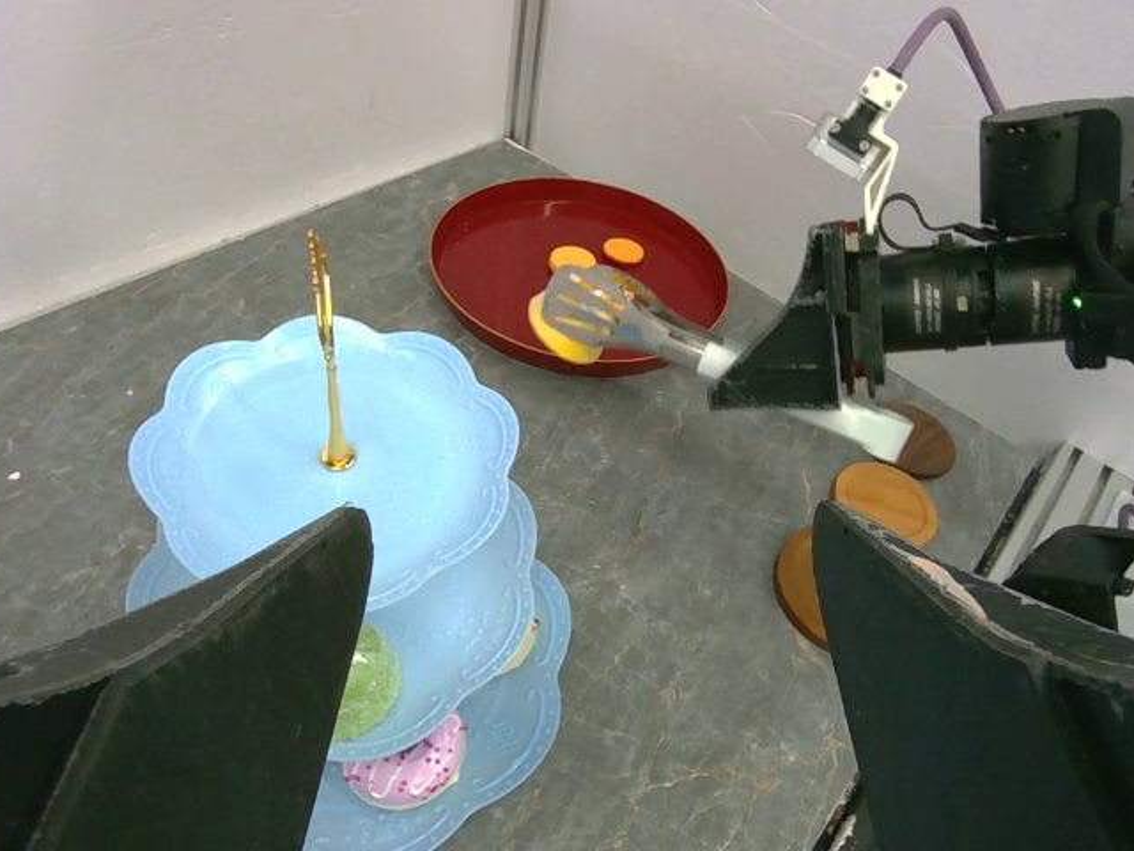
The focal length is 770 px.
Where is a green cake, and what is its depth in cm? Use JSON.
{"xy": [369, 699], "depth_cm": 34.5}
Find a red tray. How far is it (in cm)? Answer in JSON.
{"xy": [495, 238], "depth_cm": 80.3}
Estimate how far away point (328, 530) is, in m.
0.126
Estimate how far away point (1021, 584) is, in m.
0.464
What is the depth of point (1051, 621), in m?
0.089
